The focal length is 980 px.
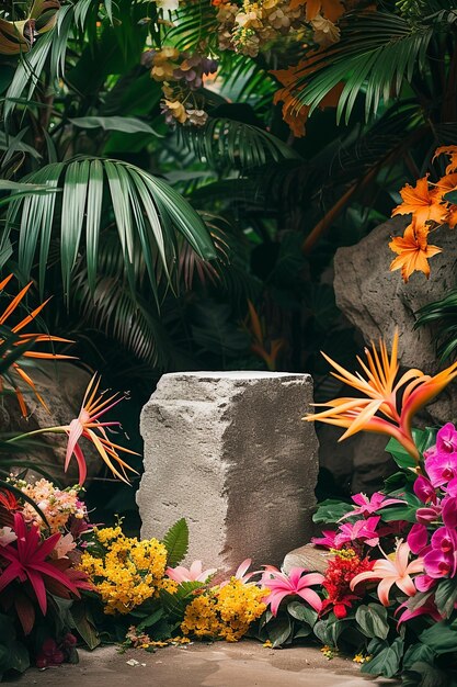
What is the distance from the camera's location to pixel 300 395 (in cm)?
413

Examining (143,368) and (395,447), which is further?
(143,368)

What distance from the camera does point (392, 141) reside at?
5.03m

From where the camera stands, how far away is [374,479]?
5.12m

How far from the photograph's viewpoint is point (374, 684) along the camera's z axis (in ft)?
10.7

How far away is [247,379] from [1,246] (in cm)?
108

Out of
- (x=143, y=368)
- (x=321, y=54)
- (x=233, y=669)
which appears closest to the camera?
(x=233, y=669)

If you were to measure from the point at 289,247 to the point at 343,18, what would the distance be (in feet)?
5.12

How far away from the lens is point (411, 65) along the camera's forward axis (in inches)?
155

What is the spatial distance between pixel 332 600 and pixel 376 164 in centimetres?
240

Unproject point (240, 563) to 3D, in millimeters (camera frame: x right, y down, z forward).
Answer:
(49, 891, 3963)

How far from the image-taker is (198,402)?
3.95 metres

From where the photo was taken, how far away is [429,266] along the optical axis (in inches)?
162

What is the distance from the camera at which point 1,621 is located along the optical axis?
10.7 feet

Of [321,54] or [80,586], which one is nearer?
[80,586]

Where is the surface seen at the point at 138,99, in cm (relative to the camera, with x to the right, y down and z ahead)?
(-53, -145, 580)

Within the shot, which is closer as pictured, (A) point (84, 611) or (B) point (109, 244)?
(A) point (84, 611)

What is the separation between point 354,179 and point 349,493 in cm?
175

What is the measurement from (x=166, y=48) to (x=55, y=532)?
2405 millimetres

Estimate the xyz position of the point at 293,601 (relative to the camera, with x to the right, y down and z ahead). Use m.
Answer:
(0.25, 0.99, 3.74)

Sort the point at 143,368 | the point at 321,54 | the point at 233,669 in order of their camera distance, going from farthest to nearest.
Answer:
1. the point at 143,368
2. the point at 321,54
3. the point at 233,669

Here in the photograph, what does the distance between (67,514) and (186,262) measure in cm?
173

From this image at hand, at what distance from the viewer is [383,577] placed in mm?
3465
